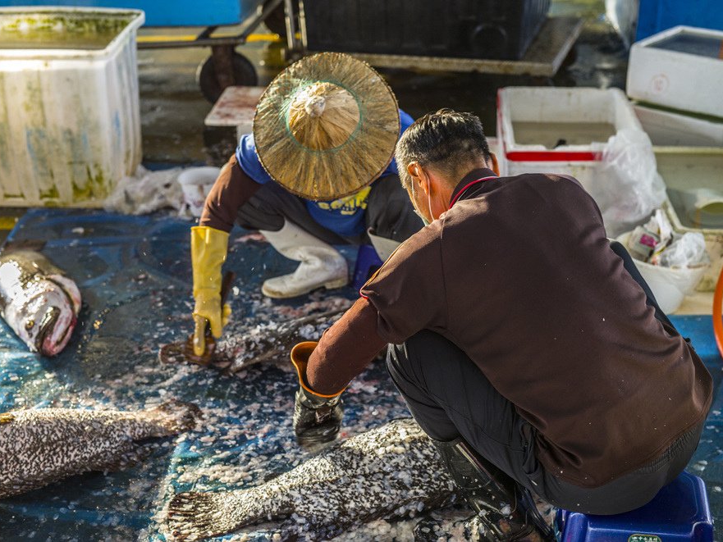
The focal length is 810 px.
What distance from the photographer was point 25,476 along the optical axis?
8.66 feet

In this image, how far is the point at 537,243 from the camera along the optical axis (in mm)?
1799

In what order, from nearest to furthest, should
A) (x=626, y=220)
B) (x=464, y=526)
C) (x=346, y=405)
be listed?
(x=464, y=526) → (x=346, y=405) → (x=626, y=220)

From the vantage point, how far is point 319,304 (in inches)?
143

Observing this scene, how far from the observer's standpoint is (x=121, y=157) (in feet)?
15.2

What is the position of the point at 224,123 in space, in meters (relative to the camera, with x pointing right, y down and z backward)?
(-0.84, -0.90, -4.89)

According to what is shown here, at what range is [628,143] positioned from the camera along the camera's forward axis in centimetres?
385

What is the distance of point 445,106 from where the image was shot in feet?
19.6

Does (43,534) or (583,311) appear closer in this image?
(583,311)

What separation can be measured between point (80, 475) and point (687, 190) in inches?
122

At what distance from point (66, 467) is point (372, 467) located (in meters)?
1.04

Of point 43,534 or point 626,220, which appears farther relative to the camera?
point 626,220

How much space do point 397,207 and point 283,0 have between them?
4048mm

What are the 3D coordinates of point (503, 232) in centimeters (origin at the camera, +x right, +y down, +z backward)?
(32, -9, -180)

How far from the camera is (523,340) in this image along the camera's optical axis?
5.96 ft

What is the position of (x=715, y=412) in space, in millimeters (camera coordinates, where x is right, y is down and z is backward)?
(1292, 516, -2970)

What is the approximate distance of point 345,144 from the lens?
2.76 metres

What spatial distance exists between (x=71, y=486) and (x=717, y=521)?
2094 mm

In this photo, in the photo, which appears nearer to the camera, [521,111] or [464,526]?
[464,526]

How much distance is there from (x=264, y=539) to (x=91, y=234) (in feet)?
7.84

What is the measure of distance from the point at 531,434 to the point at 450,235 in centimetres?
58

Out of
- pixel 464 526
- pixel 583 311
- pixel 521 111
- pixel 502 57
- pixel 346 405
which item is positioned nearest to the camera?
pixel 583 311

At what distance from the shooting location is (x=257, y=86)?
5.94 m
